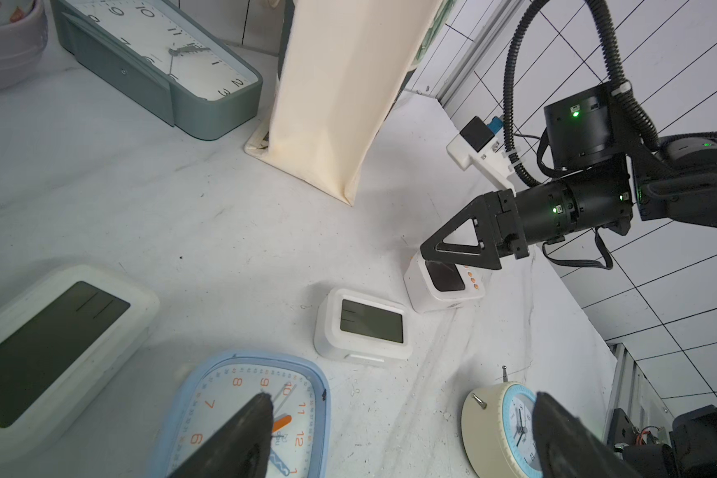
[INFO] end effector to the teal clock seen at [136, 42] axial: 23.6 cm
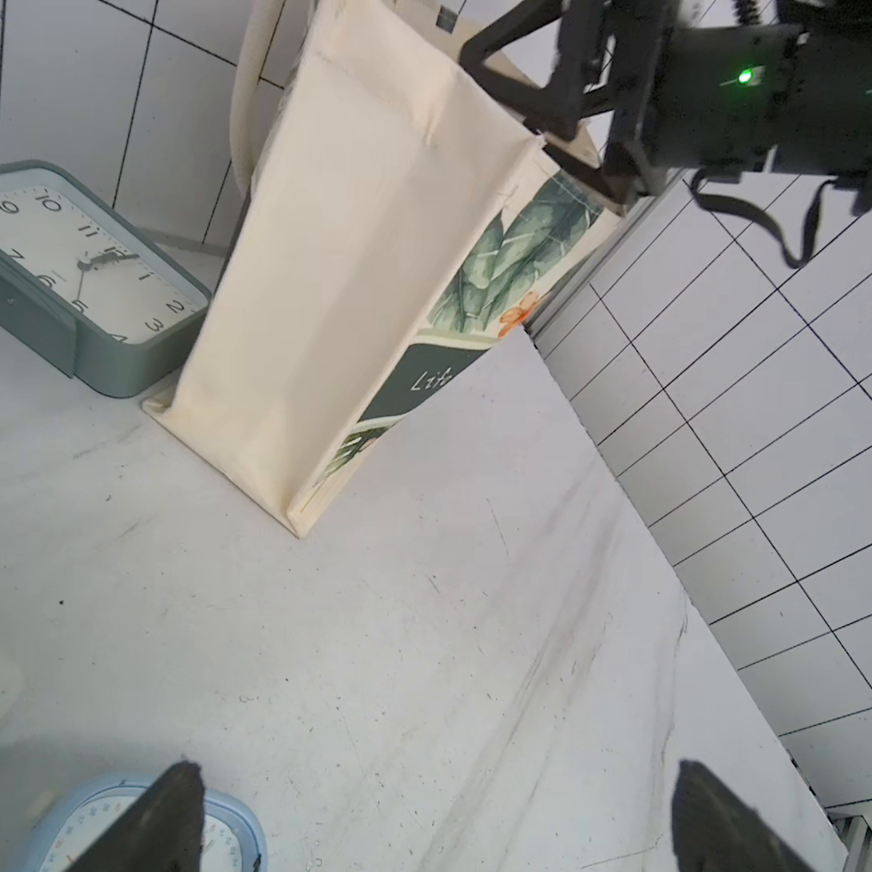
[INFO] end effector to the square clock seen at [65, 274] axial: 28.0 cm
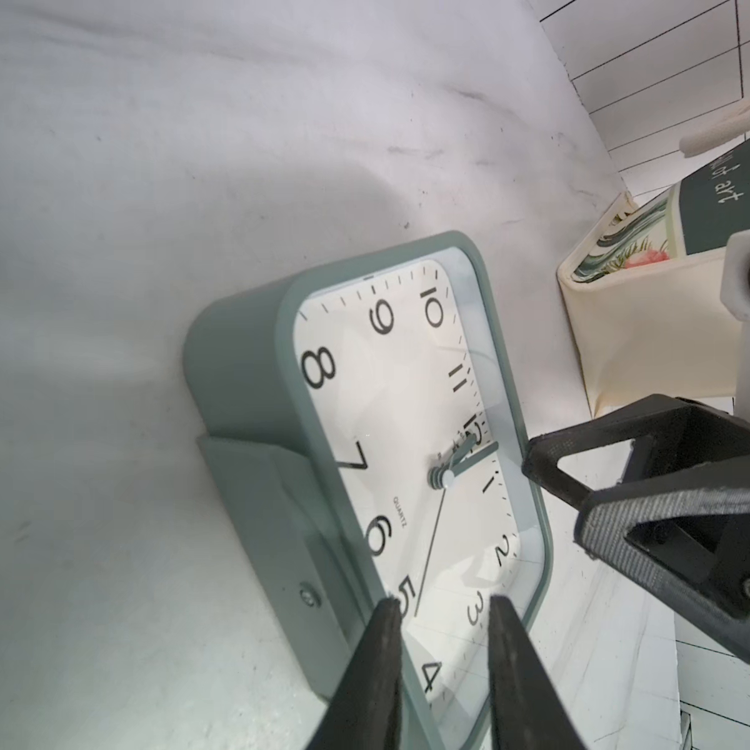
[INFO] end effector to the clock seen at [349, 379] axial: 4.2 cm
